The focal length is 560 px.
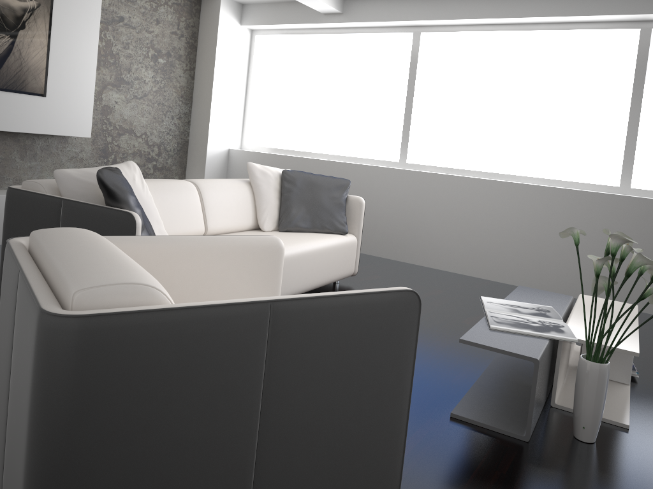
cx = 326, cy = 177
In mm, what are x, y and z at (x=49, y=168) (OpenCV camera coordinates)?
(-2401, -76, 4865)

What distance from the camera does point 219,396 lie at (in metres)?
1.17

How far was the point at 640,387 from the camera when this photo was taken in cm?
273

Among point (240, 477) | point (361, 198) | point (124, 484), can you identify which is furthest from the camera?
point (361, 198)

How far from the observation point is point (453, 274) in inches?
195

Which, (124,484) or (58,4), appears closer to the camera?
(124,484)

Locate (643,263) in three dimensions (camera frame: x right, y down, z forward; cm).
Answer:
(119, 33, 211)

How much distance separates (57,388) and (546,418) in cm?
197

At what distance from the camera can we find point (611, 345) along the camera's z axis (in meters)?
2.08

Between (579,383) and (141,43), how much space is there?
488cm

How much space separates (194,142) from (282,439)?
520cm

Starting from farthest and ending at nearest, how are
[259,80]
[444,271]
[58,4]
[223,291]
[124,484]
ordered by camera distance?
[259,80]
[444,271]
[58,4]
[223,291]
[124,484]

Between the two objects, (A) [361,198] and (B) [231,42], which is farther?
(B) [231,42]

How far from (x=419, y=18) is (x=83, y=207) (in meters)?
3.76

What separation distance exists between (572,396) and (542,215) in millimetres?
2362

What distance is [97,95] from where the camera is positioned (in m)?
5.19

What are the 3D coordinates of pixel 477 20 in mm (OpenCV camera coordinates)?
(1338, -1397, 4982)

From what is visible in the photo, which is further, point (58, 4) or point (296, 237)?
point (58, 4)

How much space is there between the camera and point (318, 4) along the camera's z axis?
538 centimetres

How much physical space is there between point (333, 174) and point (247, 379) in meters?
4.51

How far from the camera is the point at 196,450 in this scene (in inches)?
45.5

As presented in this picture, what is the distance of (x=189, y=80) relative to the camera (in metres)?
6.15

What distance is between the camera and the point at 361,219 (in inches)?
165
